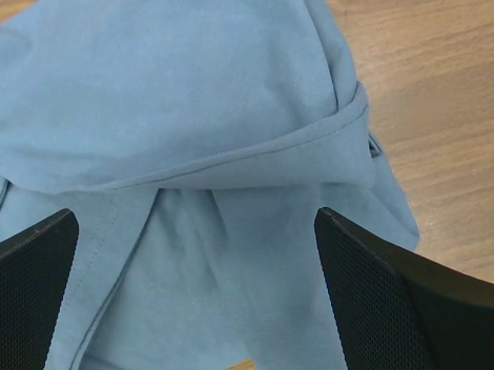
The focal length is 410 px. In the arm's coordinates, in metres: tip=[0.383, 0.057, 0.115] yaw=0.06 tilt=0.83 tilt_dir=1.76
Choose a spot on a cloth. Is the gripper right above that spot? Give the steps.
Cloth: pixel (176, 99)
Spot straight below the gripper: (213, 197)
Offset right in the image ≈ -0.017 m
Offset up in the image ≈ 0.048 m
Image right, in the arm's axes = (cos(yaw), sin(yaw)) = (cos(0.06), sin(0.06)) = (0.998, 0.060)
Image up, in the arm's axes = (-sin(yaw), cos(yaw)) = (-0.060, 0.998)
Move = offset right · image right + offset up · image up = -0.017 · (0.998, 0.060) + 0.048 · (-0.060, 0.998) = (-0.020, 0.047) m
Goal = tip + move = (0.383, 0.057) + (-0.020, 0.047) = (0.363, 0.104) m
Distance to move = √((-0.020)² + 0.047²) = 0.051 m
Lined up (within 0.02 m)? 0.051 ≥ 0.02, so no
